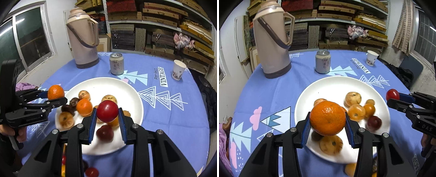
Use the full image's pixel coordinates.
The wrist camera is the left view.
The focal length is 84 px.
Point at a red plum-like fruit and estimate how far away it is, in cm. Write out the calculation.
Location: (107, 111)
Endpoints: (96, 111), (118, 111)
Span in pixels = 118 - 96 = 22 px
Actual span ≈ 3.0 cm
Depth = focal length * actual span / span in pixels = 84 * 3.0 / 22 = 11.5 cm
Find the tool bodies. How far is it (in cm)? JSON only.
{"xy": [72, 145], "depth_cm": 4.9}
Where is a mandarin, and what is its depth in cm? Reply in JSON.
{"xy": [56, 92], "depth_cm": 15.7}
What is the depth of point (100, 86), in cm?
31.1
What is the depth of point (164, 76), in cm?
33.6
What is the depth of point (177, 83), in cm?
28.8
